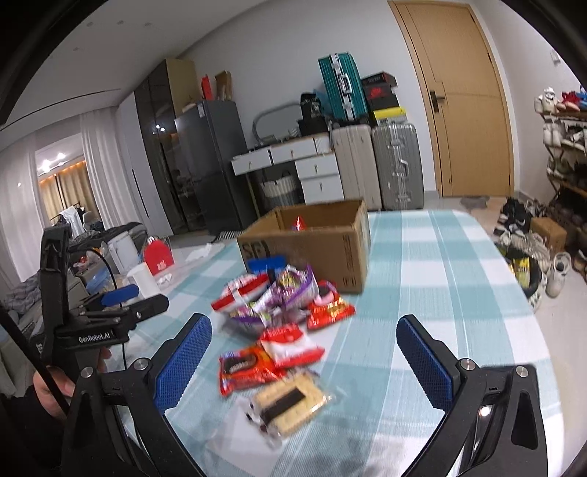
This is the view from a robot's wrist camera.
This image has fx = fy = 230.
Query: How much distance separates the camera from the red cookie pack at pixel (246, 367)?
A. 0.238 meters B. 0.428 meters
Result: A. 0.238 meters
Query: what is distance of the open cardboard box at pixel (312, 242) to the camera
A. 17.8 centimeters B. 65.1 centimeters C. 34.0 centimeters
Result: C. 34.0 centimeters
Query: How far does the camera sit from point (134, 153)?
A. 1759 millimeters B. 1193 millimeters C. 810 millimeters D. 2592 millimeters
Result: D. 2592 millimeters
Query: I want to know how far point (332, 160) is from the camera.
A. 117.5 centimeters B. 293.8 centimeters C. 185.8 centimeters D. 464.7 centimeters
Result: C. 185.8 centimeters
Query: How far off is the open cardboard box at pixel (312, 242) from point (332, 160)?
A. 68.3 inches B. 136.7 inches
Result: A. 68.3 inches
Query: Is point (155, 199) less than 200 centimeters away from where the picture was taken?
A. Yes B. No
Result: B. No
